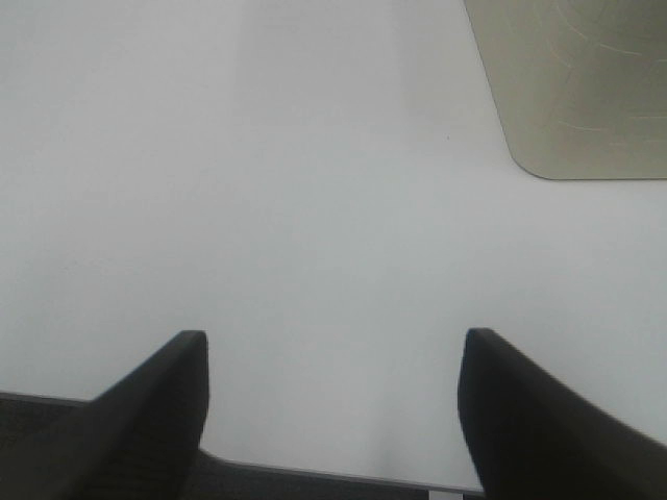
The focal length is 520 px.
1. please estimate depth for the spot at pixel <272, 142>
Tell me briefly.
42.5 centimeters.
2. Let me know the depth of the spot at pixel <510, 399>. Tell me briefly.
Roughly 9.4 centimeters.
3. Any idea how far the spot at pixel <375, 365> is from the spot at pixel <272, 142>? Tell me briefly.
The distance is about 20.0 centimeters.
